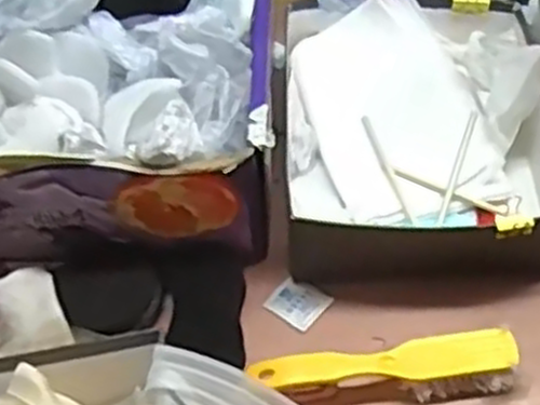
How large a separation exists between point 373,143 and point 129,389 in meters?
0.347

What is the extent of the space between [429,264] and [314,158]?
0.185 metres

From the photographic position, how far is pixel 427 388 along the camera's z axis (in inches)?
27.35

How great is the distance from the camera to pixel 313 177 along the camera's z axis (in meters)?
0.848

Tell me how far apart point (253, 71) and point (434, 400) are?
32.8 cm

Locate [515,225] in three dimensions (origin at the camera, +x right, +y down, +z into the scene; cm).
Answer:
(20.8, 1.9, 69.3)

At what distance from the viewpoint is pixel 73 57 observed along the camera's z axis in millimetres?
757

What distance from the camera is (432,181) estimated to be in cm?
83.1

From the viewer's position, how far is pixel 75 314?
2.445 ft

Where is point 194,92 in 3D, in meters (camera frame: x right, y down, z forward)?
(-0.062, -0.094, 0.744)

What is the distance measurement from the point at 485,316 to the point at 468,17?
0.347 meters

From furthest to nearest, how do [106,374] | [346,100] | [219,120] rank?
[346,100] > [219,120] > [106,374]

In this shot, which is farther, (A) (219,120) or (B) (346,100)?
(B) (346,100)

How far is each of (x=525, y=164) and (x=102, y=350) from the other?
0.463 m

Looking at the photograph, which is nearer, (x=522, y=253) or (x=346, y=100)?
(x=522, y=253)

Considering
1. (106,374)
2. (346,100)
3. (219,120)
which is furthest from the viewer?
(346,100)

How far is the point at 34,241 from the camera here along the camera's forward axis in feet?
2.562

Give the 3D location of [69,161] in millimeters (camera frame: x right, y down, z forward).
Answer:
(-155, -32, 706)

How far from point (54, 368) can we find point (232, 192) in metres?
0.198

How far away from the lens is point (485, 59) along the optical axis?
32.97 inches

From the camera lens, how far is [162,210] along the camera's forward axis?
2.467 ft

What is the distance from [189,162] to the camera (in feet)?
2.324
